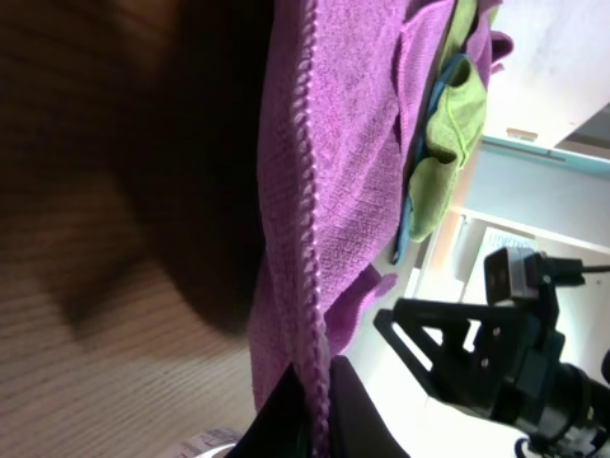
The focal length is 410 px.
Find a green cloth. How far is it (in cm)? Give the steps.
Pixel: (456, 121)
Endpoints: (410, 225), (478, 75)
Size in pixels = √((478 - 410)² + (225 - 75)²) = 165 px
Physical size ≈ 21.3 cm
Depth = focal length · physical size / size in pixels = 410 · 21.3 / 165 = 52.9 cm
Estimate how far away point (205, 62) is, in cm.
11.7
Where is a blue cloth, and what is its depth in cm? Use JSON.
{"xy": [403, 243], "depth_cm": 58.8}
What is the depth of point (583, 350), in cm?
313.3
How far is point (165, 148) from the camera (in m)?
0.114
